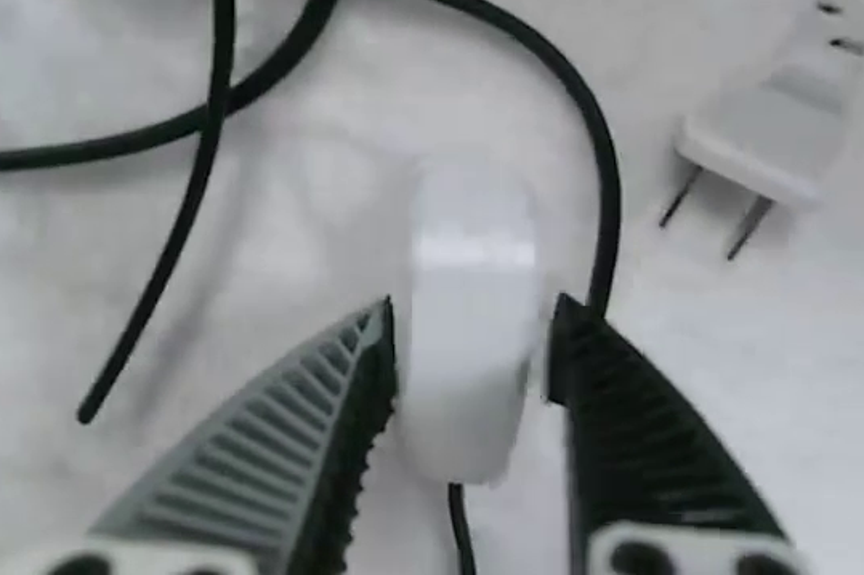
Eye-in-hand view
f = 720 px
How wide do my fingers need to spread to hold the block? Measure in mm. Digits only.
19

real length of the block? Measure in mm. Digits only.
55

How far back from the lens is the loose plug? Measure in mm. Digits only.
113

